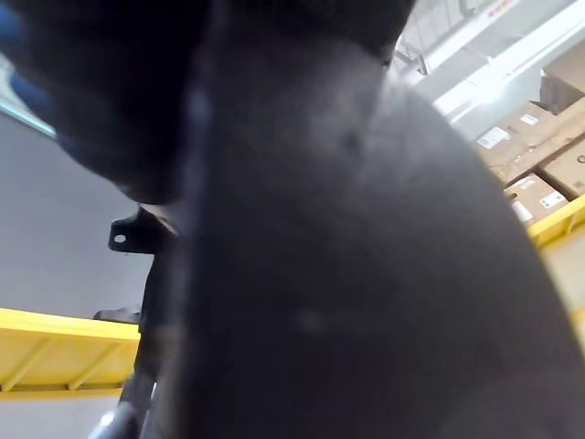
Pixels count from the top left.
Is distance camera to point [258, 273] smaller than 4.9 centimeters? No
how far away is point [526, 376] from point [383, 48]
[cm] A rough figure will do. 9 centimeters
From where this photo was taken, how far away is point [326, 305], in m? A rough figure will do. 0.07 meters
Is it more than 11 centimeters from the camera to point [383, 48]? No
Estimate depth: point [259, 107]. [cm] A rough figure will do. 9 centimeters
